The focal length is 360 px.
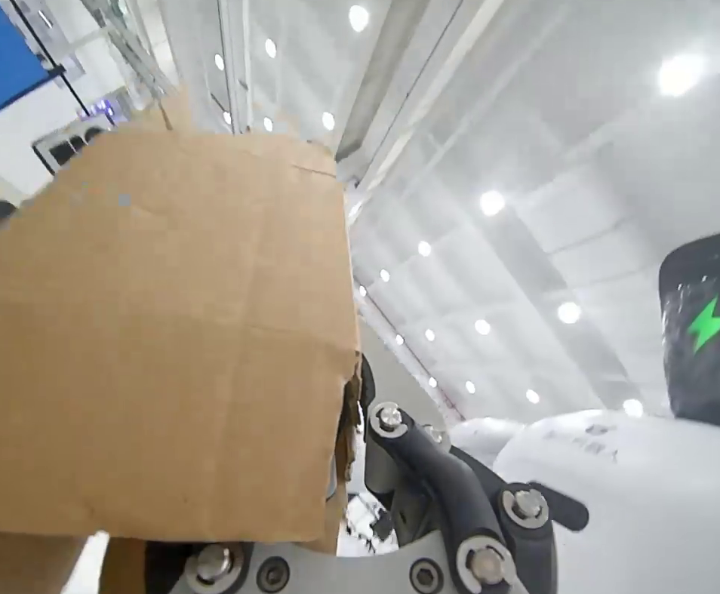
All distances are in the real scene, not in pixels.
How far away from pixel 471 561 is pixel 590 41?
6050 millimetres

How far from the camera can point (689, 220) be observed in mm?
4513

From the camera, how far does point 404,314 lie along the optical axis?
29.687ft

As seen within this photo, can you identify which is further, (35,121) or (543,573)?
(35,121)

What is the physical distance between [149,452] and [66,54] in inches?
284.21

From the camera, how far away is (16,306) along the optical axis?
67 millimetres

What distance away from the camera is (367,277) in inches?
369.17

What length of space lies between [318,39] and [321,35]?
0.322 feet

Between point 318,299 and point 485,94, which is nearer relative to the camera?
point 318,299

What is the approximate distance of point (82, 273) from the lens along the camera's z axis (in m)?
0.07

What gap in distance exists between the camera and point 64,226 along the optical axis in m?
0.08

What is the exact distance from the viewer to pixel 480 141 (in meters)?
6.05

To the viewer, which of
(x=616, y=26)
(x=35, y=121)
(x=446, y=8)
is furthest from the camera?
(x=446, y=8)

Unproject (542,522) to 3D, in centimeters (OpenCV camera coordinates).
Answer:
(3.8, 4.7, 7.1)

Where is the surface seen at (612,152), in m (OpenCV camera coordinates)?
(3.284, -1.888, 4.790)

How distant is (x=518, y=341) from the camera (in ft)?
23.41

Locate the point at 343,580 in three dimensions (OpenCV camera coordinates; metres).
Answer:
(-0.003, 0.048, 0.056)

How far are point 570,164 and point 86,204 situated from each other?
20.567ft

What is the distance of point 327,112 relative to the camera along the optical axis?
655.8 centimetres

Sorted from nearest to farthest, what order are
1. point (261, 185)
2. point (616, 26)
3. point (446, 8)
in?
point (261, 185), point (616, 26), point (446, 8)

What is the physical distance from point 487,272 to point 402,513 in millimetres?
7302

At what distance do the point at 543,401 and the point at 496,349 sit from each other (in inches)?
54.82

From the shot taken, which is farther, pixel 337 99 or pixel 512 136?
pixel 337 99
